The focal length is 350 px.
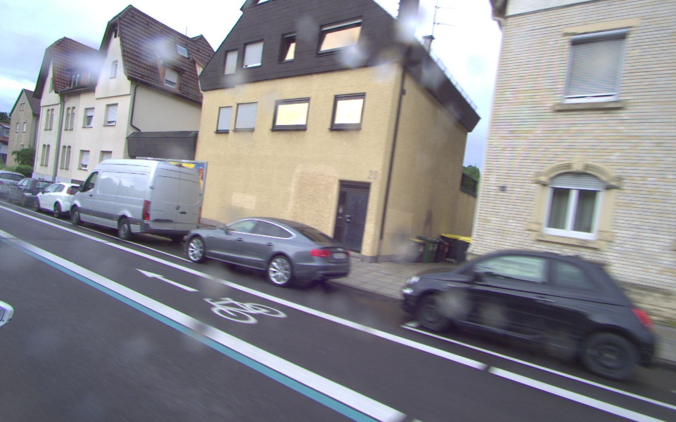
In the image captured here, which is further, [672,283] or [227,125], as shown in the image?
[227,125]

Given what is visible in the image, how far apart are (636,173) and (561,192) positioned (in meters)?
1.64

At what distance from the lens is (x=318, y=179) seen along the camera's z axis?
44.1 feet

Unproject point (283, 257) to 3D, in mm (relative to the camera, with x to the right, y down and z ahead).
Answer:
(-1221, 764, 7525)

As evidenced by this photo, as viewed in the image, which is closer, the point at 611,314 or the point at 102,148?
the point at 611,314

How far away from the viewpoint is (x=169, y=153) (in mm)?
19937

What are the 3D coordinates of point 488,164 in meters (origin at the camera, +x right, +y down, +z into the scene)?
(4.29, -1.55, 9.98)

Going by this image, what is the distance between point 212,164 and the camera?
17.8 m

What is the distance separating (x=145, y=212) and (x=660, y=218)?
13.3 m

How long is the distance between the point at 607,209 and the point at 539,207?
4.71ft

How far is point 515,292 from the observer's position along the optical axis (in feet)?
16.7

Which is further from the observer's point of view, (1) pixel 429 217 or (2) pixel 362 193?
(1) pixel 429 217

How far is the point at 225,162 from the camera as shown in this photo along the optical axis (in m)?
17.2

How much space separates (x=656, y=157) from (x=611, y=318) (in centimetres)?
571

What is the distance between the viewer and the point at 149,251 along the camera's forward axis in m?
9.88

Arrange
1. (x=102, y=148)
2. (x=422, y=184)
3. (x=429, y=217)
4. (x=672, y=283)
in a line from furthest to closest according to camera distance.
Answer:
(x=102, y=148) → (x=429, y=217) → (x=422, y=184) → (x=672, y=283)

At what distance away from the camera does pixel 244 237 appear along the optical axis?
812cm

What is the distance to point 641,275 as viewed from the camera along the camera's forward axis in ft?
26.2

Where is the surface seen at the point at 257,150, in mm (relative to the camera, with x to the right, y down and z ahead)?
(-3675, -3003, 15540)

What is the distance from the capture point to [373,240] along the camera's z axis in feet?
39.3

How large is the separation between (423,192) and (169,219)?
32.7 feet

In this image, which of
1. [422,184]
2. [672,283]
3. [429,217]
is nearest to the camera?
[672,283]

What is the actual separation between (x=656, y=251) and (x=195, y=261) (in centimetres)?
1090
